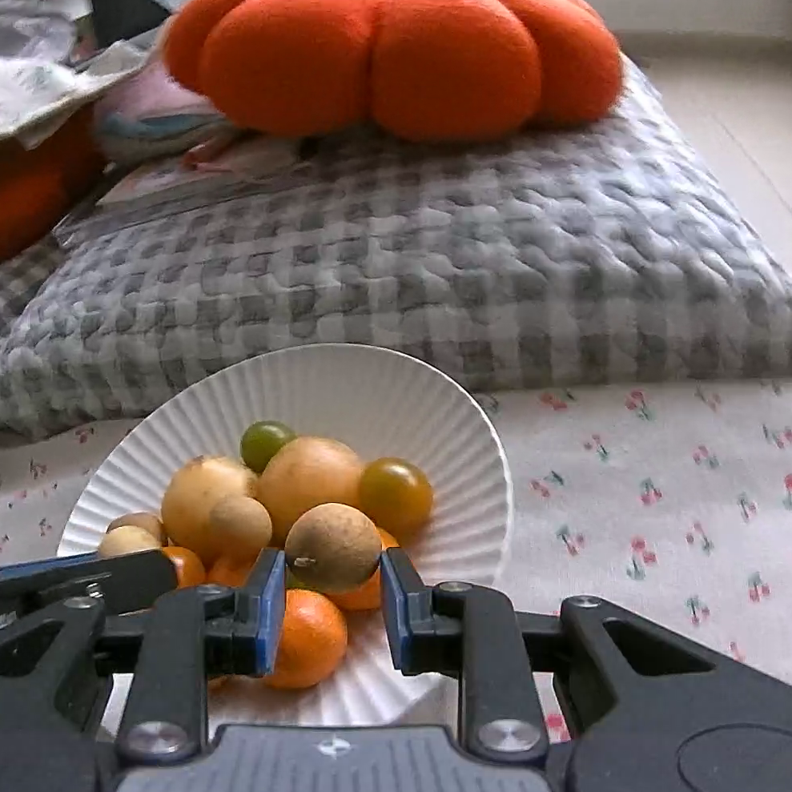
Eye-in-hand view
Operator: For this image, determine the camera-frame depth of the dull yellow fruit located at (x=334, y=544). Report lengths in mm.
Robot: 136
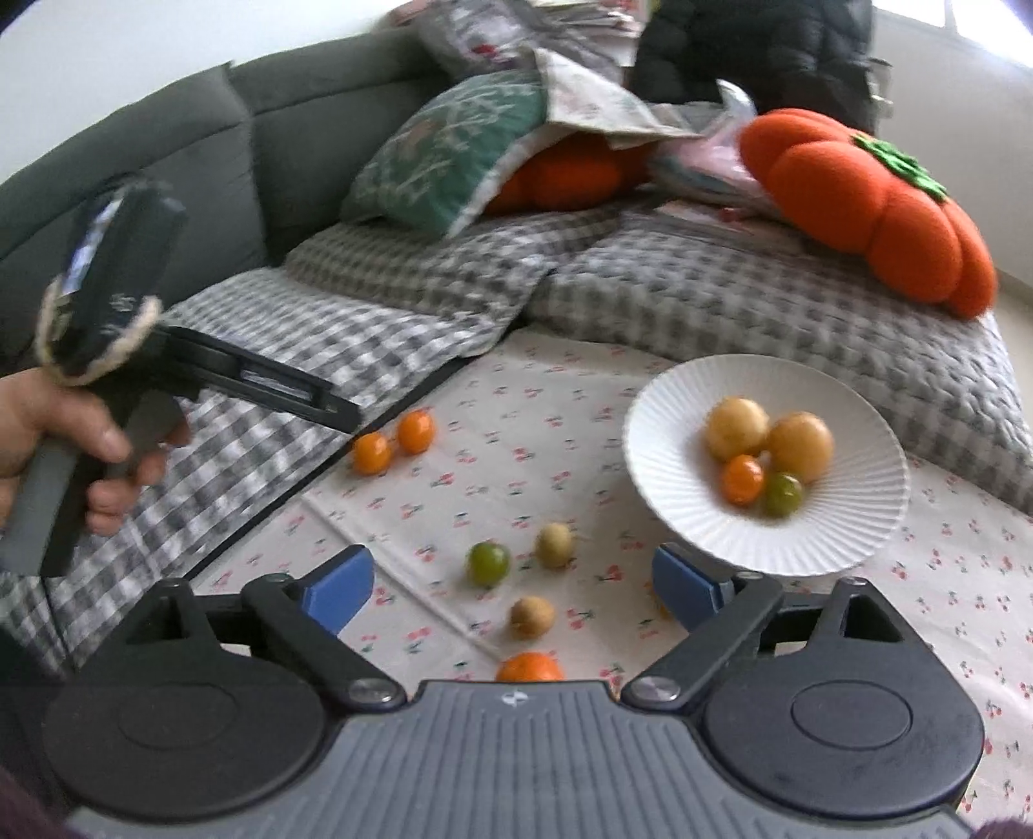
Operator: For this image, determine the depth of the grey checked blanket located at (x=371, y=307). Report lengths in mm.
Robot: 503
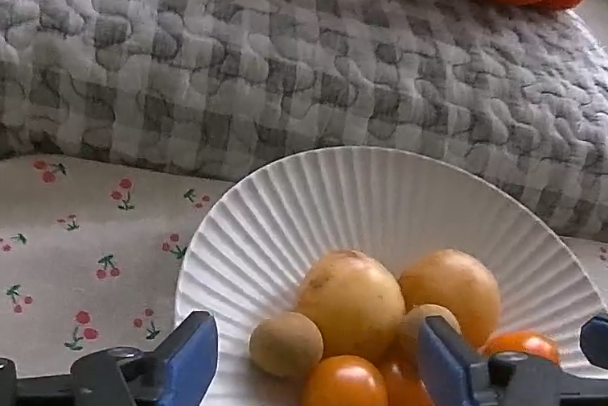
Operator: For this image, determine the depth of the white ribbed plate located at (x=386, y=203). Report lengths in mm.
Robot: 304
